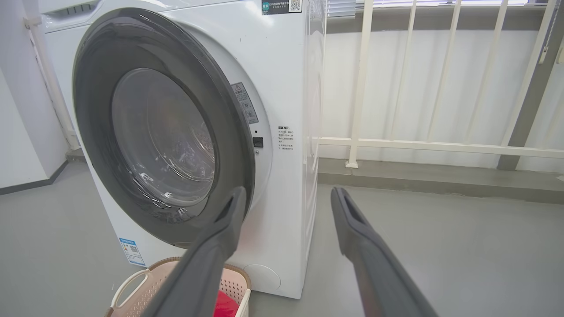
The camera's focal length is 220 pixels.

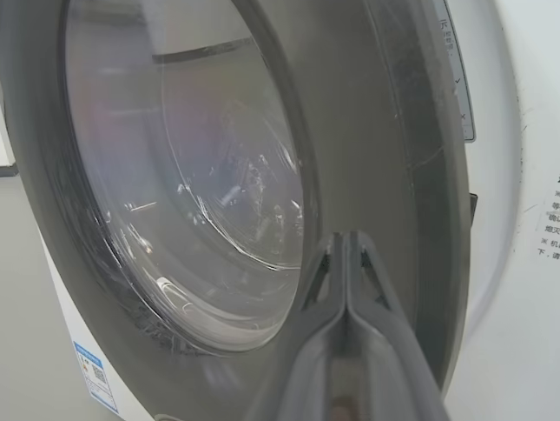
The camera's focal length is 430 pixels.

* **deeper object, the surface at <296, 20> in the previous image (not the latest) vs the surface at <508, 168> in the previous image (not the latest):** the surface at <508, 168> in the previous image (not the latest)
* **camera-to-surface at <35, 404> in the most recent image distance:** 71.4 centimetres
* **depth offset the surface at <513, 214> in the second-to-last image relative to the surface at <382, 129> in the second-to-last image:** -36.3 centimetres
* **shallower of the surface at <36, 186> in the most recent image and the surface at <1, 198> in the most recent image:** the surface at <36, 186> in the most recent image
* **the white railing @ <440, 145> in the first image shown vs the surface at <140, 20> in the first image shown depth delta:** 86.0 centimetres
